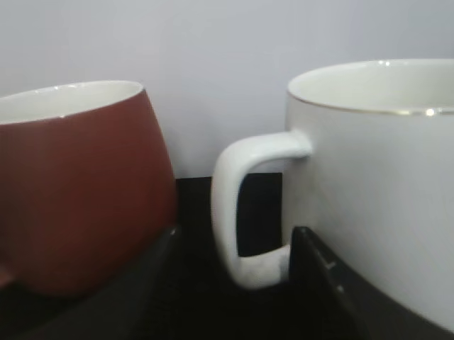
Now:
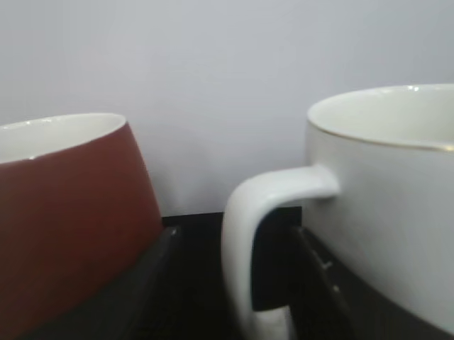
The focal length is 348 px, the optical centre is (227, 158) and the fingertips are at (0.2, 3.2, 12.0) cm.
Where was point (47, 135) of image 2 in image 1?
[73, 98]
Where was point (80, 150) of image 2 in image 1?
[103, 112]
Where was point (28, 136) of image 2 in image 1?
[57, 99]
